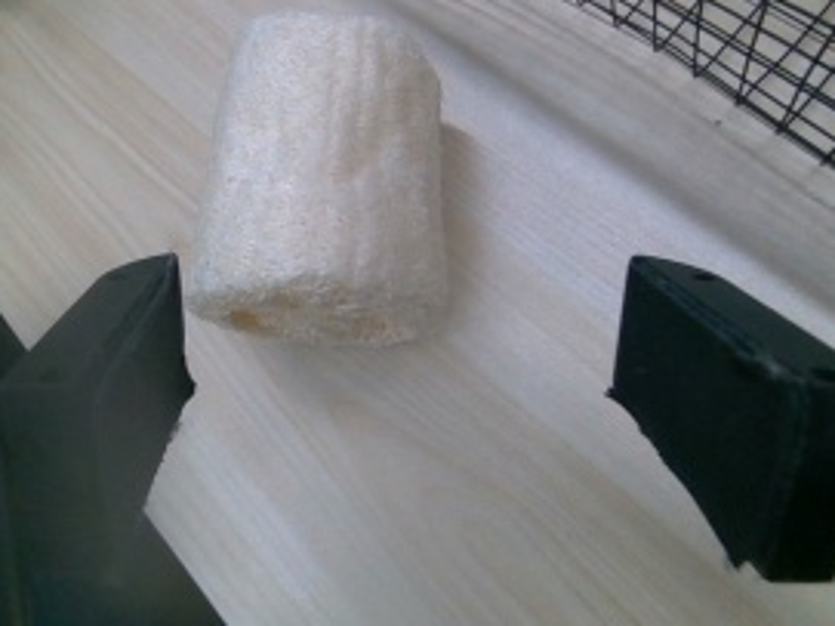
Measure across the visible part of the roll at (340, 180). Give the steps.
Real size ~ 5.8 cm
Edge pixels: (211, 171), (441, 187)
Size in pixels = sqrt((441 - 211)**2 + (187 - 171)**2) = 231 px
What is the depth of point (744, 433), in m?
0.073
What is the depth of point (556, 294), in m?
0.185
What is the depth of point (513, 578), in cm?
17.4
